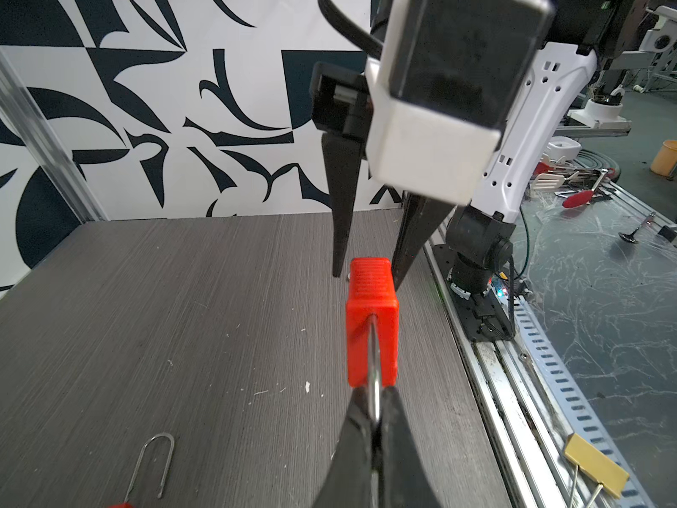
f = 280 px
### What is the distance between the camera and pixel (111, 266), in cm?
Pixel (111, 266) appears at a camera distance of 57.3 centimeters.

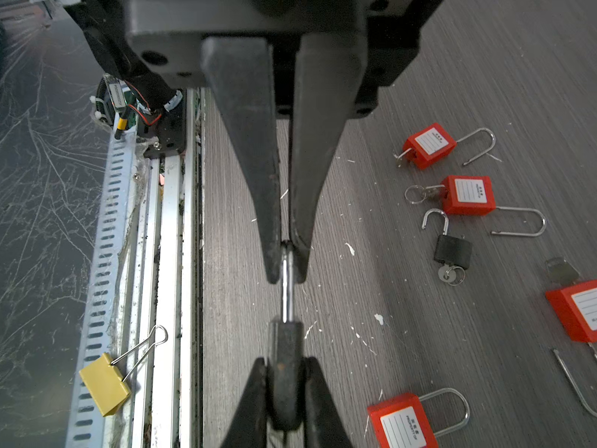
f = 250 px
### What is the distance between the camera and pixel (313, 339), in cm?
Pixel (313, 339) appears at a camera distance of 26.5 centimeters.

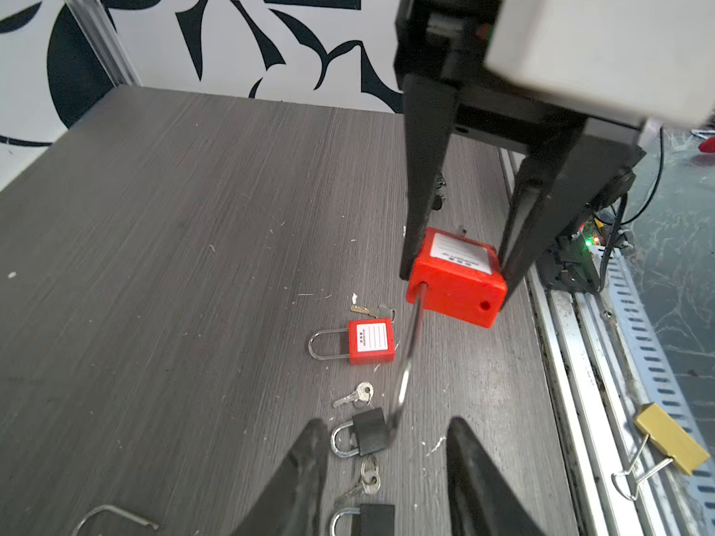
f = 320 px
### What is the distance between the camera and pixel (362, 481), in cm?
Pixel (362, 481) appears at a camera distance of 27.5 centimeters.

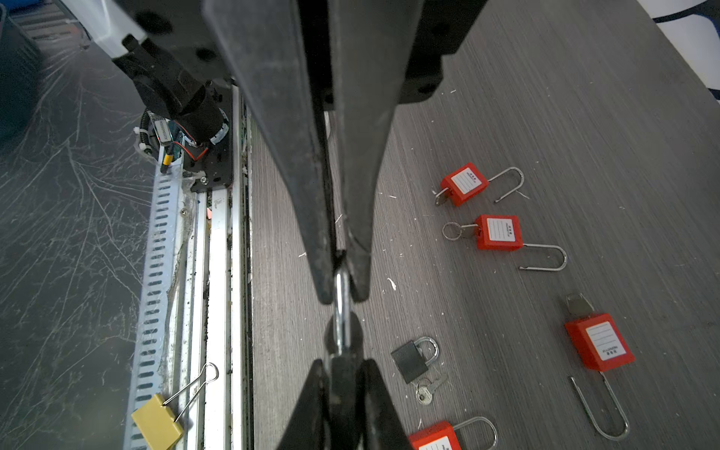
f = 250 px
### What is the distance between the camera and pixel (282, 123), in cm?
Pixel (282, 123) appears at a camera distance of 6.1 centimeters.

